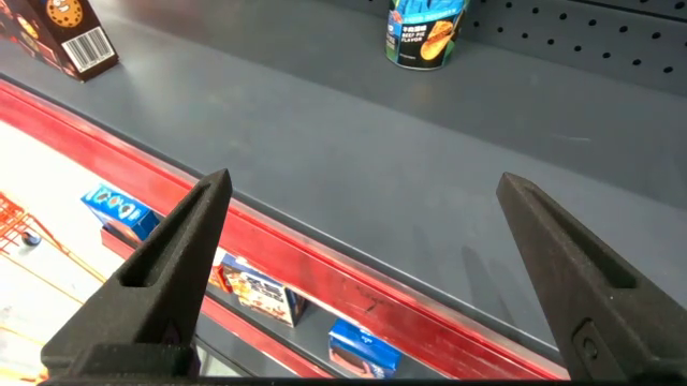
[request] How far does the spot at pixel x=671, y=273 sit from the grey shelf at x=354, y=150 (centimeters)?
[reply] Looks like 21.9 cm.
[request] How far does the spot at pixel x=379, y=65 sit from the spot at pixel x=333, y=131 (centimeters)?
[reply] Looks like 10.3 cm.
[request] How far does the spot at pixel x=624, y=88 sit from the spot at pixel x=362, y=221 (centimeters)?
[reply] Looks like 29.3 cm.
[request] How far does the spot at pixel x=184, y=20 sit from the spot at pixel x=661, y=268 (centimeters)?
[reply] Looks like 48.6 cm.
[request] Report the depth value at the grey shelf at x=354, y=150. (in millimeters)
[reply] I'd say 271 mm.
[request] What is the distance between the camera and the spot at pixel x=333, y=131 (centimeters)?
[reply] I'd estimate 28.4 cm.
